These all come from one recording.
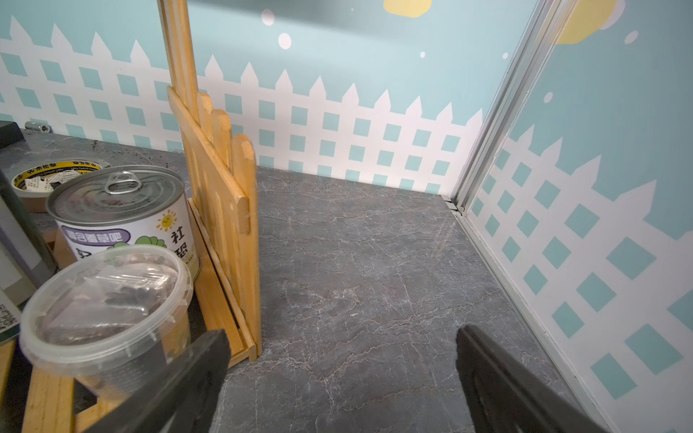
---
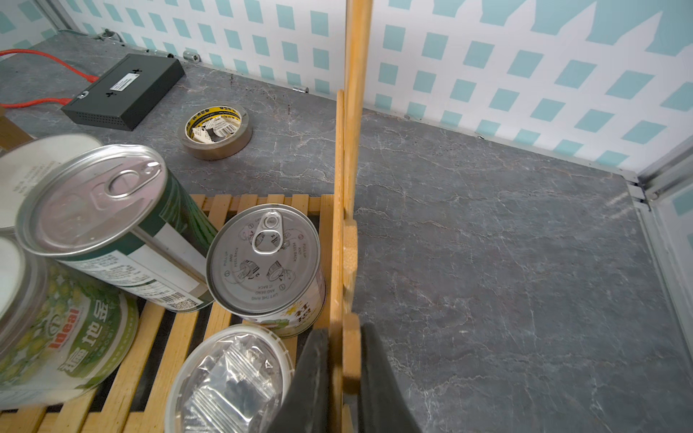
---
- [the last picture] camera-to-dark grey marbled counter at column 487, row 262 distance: 27.3 centimeters.
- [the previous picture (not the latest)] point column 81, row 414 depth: 15.5 centimeters.
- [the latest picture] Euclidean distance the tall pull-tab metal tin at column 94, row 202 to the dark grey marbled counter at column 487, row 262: 34.1 centimeters.
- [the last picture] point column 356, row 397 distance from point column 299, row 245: 10.0 centimeters.
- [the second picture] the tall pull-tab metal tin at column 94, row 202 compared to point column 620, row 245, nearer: The tall pull-tab metal tin at column 94, row 202.
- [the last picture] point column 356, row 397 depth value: 7.8 centimeters.
